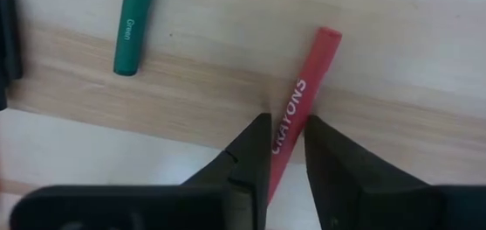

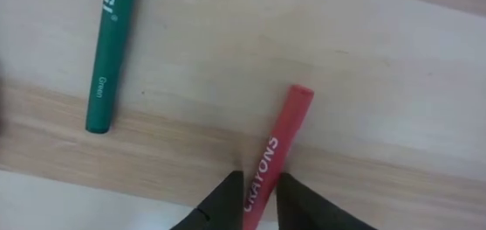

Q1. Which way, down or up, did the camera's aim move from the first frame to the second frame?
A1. Up

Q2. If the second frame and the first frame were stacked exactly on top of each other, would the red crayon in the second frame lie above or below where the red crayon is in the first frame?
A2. Below

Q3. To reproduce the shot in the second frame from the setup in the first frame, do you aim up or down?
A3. Up

